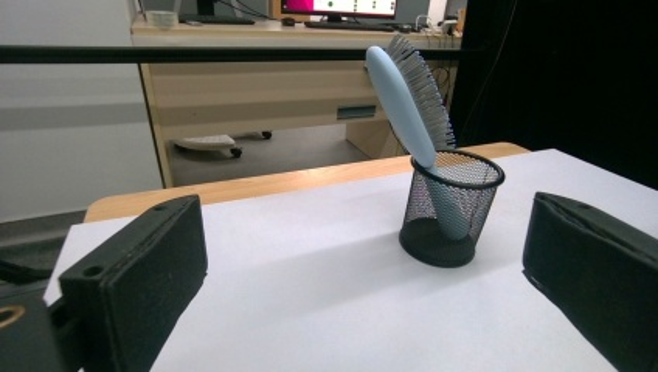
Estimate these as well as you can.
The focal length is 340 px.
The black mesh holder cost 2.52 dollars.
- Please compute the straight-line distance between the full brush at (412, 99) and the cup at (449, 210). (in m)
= 0.11
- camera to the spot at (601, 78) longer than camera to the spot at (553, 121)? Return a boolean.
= false
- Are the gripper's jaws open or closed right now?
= The gripper is open, with a wide gap between its two jaws.
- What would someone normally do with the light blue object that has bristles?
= It is normally used for brushing hair.
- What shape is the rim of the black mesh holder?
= Its rim is round.
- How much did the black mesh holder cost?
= The black mesh holder cost 2.52 dollars.
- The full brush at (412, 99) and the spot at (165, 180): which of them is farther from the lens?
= spot at (165, 180)
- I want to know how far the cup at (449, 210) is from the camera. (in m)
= 0.31
